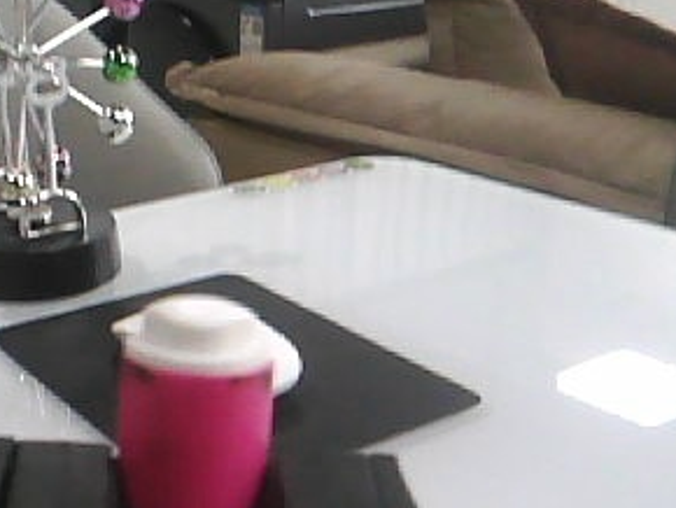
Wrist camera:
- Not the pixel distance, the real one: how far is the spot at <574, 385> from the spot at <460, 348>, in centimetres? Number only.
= 6.2
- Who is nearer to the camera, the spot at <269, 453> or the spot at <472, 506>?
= spot at <269, 453>
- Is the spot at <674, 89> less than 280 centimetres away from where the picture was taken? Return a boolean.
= true
